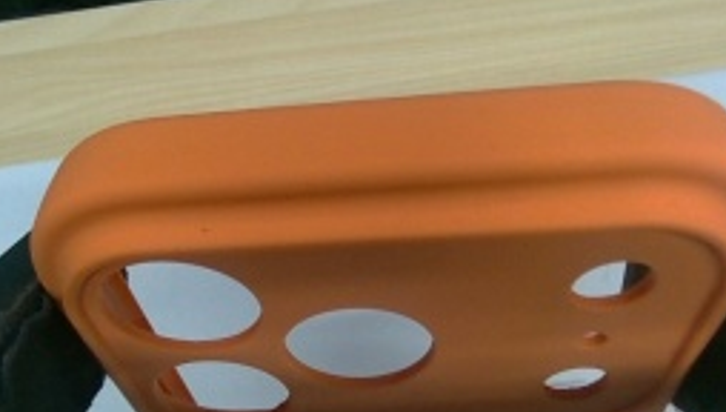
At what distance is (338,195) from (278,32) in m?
0.249

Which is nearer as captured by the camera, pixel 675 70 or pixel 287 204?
pixel 287 204

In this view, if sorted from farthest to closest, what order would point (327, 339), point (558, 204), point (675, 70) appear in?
point (675, 70), point (327, 339), point (558, 204)

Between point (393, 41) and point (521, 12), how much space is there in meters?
0.061

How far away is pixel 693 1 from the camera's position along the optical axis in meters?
0.285

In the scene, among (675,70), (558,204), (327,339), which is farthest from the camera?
(675,70)

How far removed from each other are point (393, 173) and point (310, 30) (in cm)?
24.7

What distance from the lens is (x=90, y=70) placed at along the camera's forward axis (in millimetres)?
282

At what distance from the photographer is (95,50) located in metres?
0.287

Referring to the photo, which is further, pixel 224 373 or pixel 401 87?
pixel 401 87

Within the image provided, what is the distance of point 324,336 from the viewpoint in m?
0.206

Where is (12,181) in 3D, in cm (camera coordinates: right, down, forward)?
(-13.8, -1.0, 23.4)

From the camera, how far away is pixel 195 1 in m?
0.295

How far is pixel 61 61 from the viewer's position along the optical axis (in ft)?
0.935

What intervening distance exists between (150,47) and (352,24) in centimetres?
9.7

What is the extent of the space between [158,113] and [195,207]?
9.26 inches

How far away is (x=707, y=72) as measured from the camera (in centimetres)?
24.3

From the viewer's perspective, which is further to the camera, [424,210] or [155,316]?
[155,316]

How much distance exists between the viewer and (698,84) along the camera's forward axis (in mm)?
240

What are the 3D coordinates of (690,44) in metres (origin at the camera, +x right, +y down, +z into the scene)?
(0.140, -0.070, 0.275)

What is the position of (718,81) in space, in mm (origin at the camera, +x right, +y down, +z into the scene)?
(133, -47, 240)

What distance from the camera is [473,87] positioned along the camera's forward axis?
0.272m
